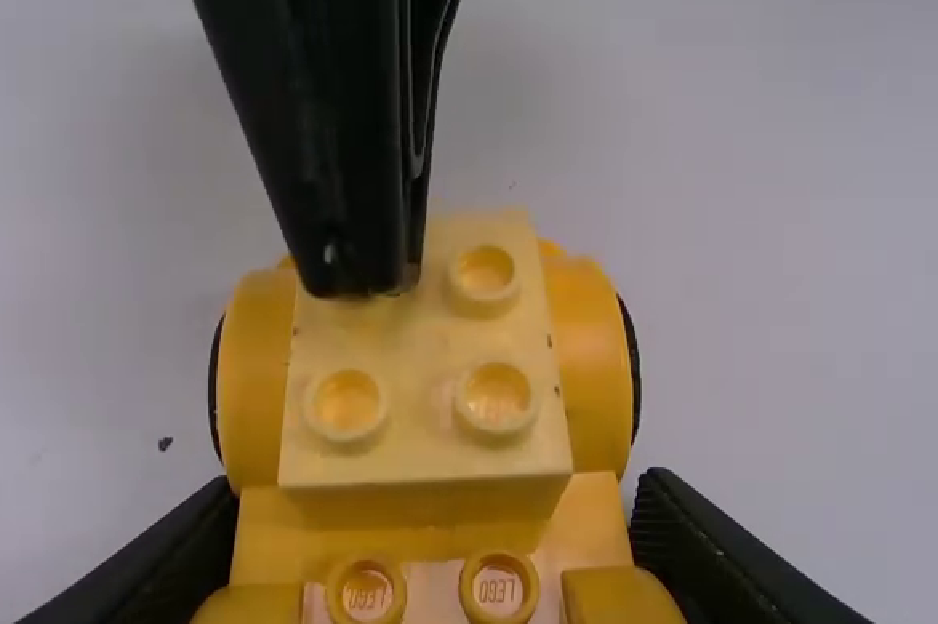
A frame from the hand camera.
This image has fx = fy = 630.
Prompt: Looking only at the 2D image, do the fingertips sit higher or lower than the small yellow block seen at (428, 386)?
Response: lower

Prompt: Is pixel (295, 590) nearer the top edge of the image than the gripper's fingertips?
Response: no

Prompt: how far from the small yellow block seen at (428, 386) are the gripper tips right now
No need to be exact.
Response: ~3 cm

